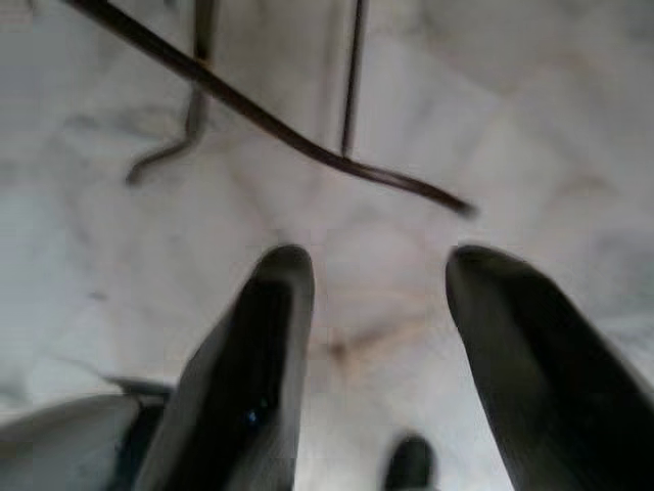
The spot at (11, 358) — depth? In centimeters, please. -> That's 82.0 cm.
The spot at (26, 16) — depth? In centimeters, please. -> That's 98.7 cm.
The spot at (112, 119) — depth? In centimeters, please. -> That's 87.8 cm.
